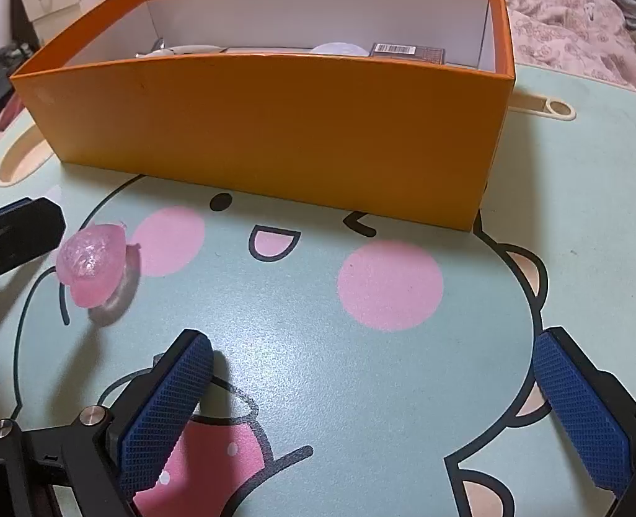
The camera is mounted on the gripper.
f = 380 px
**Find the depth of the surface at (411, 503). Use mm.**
approx. 88 mm

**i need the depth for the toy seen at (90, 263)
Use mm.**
approx. 132 mm

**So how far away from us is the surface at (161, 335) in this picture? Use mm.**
approx. 125 mm

